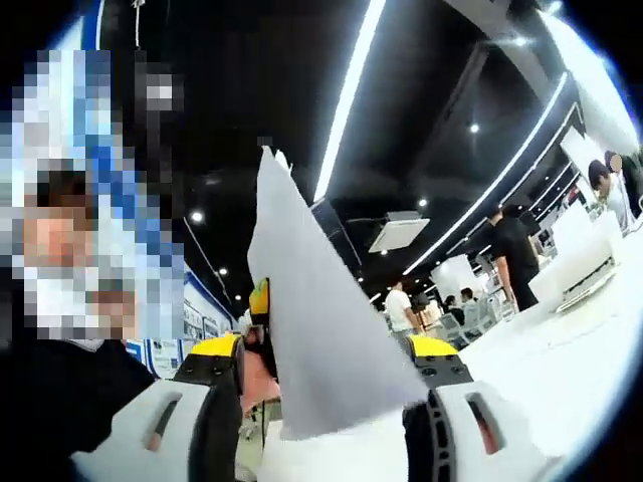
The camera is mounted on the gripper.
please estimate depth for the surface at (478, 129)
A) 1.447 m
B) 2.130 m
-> B
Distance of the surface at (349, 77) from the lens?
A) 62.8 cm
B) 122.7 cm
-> B
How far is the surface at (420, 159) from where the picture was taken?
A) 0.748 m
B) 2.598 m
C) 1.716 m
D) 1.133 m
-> B
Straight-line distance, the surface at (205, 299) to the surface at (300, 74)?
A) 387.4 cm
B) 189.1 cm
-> A
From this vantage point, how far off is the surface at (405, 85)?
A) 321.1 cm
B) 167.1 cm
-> B
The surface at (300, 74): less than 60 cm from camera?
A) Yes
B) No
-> B
